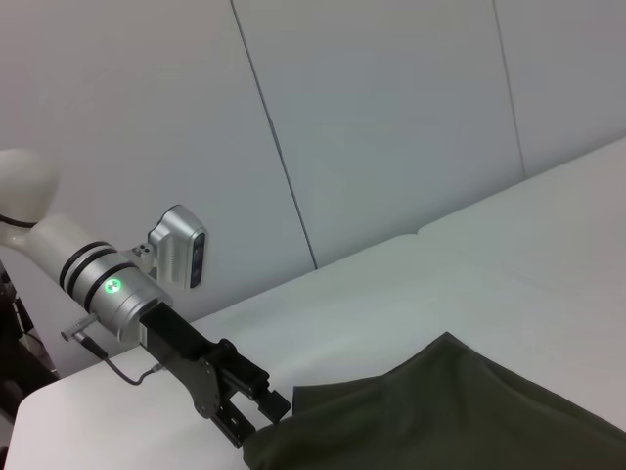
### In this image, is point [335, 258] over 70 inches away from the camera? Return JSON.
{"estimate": false}

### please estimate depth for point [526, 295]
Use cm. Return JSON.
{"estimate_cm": 63.6}

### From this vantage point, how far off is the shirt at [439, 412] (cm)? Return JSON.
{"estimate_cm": 48.5}

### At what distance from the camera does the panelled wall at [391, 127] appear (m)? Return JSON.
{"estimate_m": 0.890}

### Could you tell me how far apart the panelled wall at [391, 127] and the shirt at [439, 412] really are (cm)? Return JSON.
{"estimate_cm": 50.8}

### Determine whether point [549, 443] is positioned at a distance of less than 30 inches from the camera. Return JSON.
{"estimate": true}

